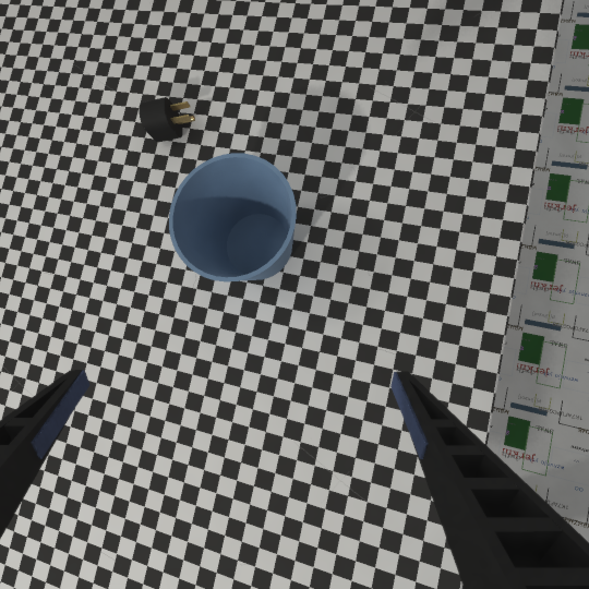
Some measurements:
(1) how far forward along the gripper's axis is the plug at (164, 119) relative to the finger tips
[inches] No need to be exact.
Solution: Around 10 in.
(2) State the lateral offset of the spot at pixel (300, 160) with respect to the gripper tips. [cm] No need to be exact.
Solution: Right 3 cm.
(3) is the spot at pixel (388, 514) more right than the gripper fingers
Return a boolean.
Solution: True
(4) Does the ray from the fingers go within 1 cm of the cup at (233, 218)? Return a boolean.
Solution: False
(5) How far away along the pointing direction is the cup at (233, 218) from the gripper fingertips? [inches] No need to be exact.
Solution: Around 9 in.
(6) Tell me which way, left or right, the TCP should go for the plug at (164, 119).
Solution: Left.
